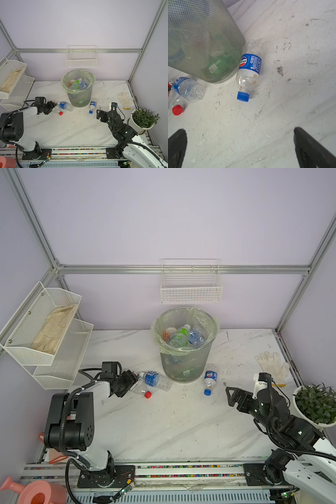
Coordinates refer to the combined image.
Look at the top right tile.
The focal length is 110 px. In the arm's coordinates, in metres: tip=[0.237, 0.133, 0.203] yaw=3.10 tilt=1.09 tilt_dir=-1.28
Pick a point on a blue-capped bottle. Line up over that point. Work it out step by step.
Blue-capped bottle: pixel (249, 71)
Going straight down, the gripper lands at: (286, 136)
Error right in the image: about -0.050 m
Error up in the image: about 0.133 m
Image right, in the arm's axes = (cos(yaw), sin(yaw)) = (cos(3.10), sin(3.10)) = (-0.999, 0.042)
Image up, in the arm's axes = (-sin(yaw), cos(yaw)) = (-0.042, -0.999)
Move = error right * image right + error up * image up = -0.050 * (-0.999, 0.042) + 0.133 * (-0.042, -0.999) = (0.044, -0.135) m
New position = tip + move = (0.237, 0.133) + (0.044, -0.135) = (0.281, -0.002) m
Length of the move = sqrt(0.044^2 + (-0.135)^2) = 0.142 m
Lined up before the move (within 0.02 m)? 0.142 >= 0.02, so no
